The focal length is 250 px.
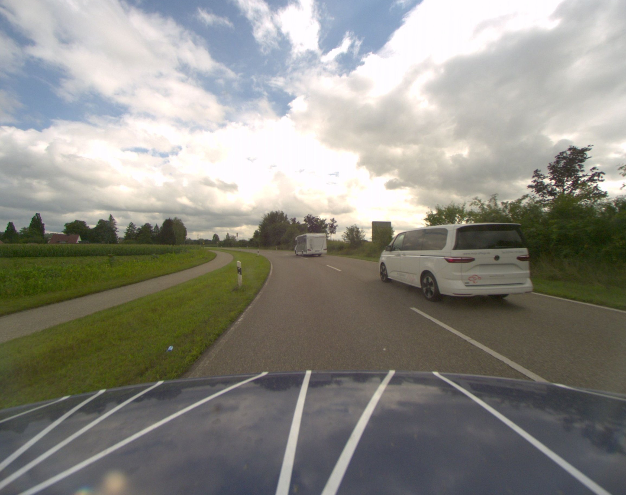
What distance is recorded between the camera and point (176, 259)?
24006mm

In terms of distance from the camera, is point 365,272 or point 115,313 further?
point 365,272

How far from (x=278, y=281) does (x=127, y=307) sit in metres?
5.60

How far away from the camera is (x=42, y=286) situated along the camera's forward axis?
367 inches

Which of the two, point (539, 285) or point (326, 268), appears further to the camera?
point (326, 268)

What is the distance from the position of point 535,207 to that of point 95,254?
2503 inches

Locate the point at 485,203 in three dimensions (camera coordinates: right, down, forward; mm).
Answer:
(9446, -2382, 13645)

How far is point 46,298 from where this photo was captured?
856cm

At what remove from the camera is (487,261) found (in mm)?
4301

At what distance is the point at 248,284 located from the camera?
10508 millimetres

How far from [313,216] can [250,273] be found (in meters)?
58.1

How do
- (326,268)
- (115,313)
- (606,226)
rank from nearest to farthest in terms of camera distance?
(115,313), (606,226), (326,268)

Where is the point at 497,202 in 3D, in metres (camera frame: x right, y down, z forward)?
(9.68, -2.34, 13.12)

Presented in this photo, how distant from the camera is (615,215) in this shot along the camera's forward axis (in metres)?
8.30

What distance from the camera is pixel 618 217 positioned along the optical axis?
815 cm

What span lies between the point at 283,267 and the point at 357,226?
57.3ft

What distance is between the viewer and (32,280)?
9285 mm

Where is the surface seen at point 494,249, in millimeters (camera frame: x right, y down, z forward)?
(3065, 42, 4225)

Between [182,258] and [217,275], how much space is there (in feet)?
46.4

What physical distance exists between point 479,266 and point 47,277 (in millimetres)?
15079

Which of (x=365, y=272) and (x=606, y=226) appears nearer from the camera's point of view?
(x=606, y=226)

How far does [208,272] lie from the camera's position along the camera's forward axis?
1660 centimetres

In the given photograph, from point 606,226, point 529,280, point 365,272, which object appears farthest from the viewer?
point 365,272
